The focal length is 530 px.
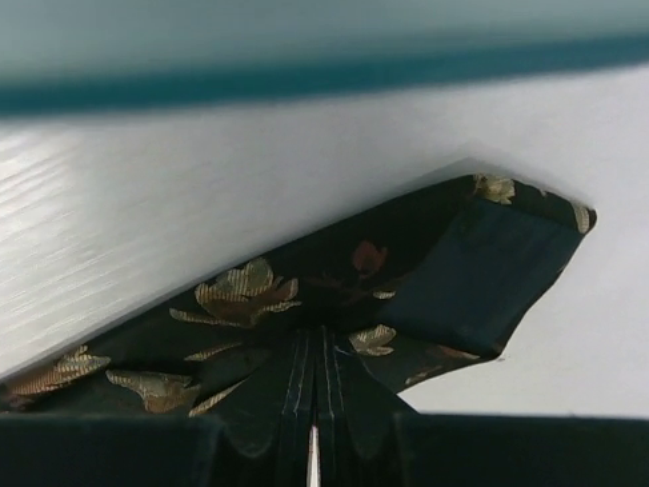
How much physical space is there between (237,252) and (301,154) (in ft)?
0.098

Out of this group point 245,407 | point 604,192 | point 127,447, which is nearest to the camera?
point 127,447

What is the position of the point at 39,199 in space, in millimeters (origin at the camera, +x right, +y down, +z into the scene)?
(-59, -9, 106)

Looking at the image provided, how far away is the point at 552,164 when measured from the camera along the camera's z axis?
0.146 metres

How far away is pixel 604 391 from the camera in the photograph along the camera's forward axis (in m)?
0.246

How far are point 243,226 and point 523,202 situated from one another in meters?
0.077

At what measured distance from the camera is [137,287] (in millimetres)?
127

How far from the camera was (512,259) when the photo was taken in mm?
154

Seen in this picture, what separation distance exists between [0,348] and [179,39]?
0.283ft

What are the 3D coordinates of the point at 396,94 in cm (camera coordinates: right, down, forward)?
(1.6, -3.4, 11.8)

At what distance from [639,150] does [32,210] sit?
16.1 cm

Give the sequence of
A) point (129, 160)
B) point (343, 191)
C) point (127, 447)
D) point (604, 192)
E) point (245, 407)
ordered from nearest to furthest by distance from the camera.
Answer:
point (127, 447), point (245, 407), point (129, 160), point (343, 191), point (604, 192)

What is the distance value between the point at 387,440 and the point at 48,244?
0.104m

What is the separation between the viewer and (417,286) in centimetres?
14.8

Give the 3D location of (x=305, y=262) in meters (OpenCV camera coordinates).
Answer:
(-0.005, 0.005, 0.133)

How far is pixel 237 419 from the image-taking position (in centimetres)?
7.4

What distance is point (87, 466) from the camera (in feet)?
0.096

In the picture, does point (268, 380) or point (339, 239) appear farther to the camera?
point (339, 239)

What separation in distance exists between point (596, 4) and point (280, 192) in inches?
3.33

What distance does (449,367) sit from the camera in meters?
0.174

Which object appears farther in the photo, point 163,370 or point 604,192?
point 604,192

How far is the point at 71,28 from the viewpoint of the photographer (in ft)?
0.294

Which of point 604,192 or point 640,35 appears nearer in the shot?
point 640,35
